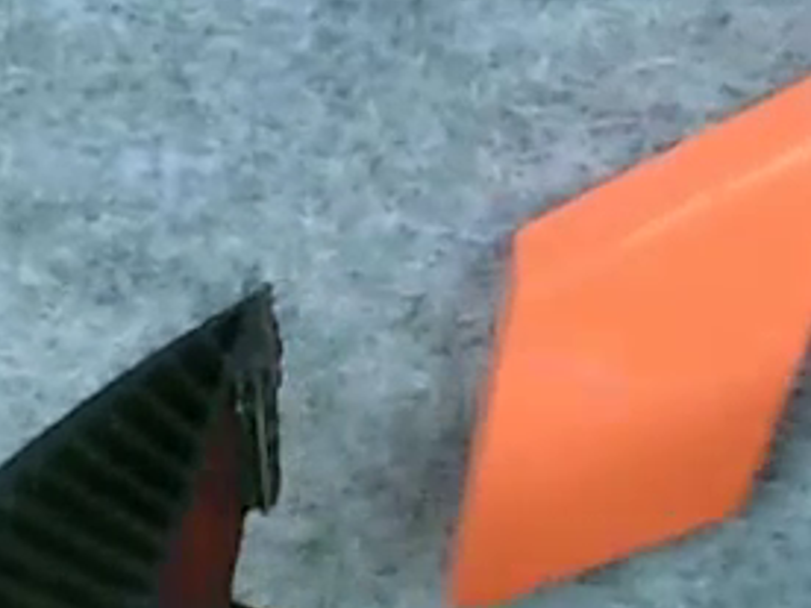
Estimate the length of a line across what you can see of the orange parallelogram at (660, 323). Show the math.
Real size ≈ 2.7 cm
Opposite edges: (512, 262), (792, 378)
Size in pixels = sqrt((792 - 512)^2 + (378 - 262)^2) = 303 px
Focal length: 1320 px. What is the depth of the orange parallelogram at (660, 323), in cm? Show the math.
Distance from the camera = focal length * real size / size in pixels = 1320 * 2.7 / 303 = 11.8 cm
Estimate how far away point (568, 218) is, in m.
0.12
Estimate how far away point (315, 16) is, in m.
0.11
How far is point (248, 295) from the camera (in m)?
0.13
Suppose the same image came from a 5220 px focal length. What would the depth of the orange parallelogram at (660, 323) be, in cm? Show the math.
Distance from the camera = focal length * real size / size in pixels = 5220 * 2.7 / 303 = 46.5 cm
